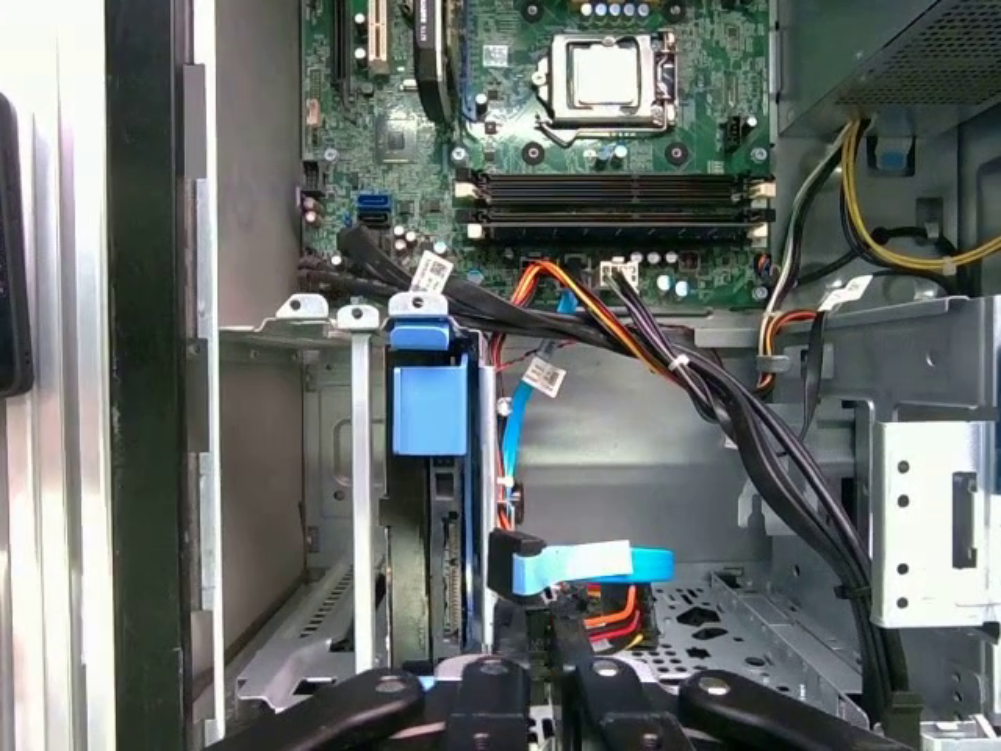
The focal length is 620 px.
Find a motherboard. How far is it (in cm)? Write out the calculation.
Position in the image: (498, 133)
Edges: (304, 154), (770, 154)
Size in the image = 770 - 304 = 466 px
Physical size ≈ 24.3 cm
Depth = focal length · physical size / size in the image = 620 · 24.3 / 466 = 32.3 cm
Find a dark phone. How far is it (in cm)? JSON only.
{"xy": [16, 329], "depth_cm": 32.9}
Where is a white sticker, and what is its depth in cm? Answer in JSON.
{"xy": [432, 273], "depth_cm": 25.1}
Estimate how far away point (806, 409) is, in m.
0.26
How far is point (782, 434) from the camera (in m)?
0.24
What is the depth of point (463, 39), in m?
0.30
